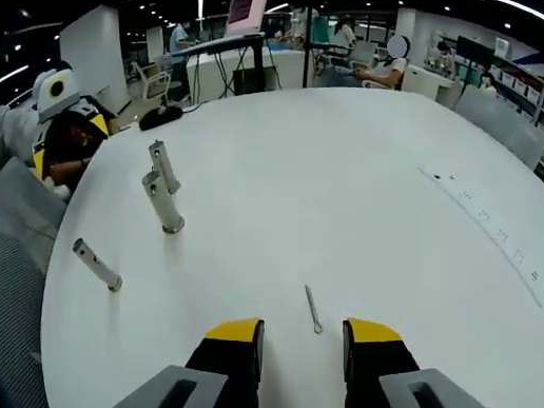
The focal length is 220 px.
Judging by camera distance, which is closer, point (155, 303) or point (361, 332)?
point (361, 332)

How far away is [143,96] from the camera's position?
7.062ft

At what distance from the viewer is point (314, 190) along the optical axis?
0.25m

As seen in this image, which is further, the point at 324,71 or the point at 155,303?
the point at 324,71

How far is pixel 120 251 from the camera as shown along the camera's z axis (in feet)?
0.64

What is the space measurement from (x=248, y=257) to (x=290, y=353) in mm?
88

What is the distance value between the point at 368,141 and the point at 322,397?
0.36 m

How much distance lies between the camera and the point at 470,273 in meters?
0.15

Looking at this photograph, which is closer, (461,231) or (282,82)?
(461,231)

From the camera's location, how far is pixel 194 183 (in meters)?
0.27

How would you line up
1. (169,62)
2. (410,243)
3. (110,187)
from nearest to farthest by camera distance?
1. (410,243)
2. (110,187)
3. (169,62)

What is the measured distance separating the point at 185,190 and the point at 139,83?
17.354 ft

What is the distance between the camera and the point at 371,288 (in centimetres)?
15.9

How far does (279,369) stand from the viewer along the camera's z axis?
0.12 metres

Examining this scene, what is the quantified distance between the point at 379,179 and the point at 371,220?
0.08m

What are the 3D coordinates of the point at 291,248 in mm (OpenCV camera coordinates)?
(17, 39, 193)

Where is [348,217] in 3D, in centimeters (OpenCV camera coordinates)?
(7.7, 1.3, 21.7)

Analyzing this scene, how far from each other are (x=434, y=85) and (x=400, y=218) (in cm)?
353.1

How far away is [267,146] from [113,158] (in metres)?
0.32

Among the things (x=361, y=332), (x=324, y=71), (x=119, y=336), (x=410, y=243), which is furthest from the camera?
(x=324, y=71)

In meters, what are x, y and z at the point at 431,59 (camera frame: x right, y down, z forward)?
(3.012, -3.006, 2.851)

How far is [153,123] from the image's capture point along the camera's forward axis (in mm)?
435

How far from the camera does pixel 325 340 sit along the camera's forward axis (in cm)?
13.2
